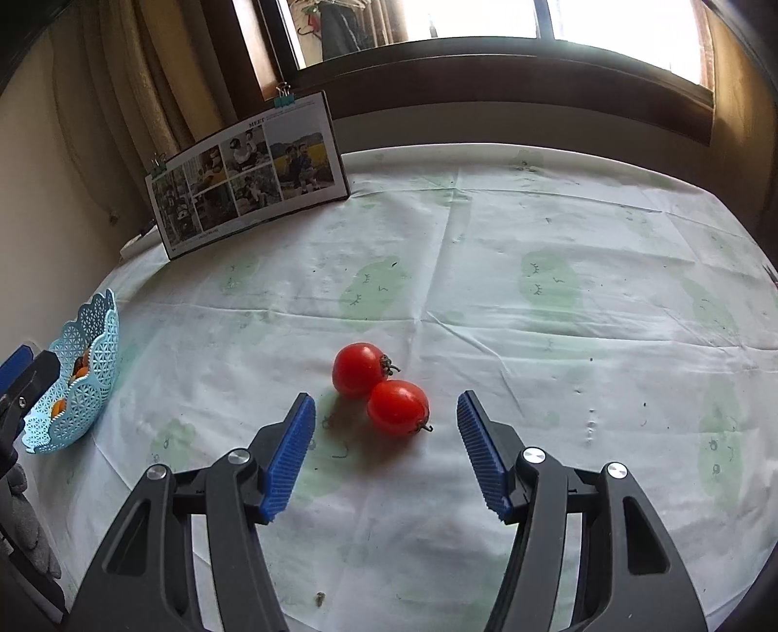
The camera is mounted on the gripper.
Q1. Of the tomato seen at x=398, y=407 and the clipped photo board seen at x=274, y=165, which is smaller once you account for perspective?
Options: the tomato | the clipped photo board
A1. the tomato

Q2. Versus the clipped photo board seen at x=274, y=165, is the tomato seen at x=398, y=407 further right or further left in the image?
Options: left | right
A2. right

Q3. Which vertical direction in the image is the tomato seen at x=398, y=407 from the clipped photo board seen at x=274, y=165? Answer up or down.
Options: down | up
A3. down

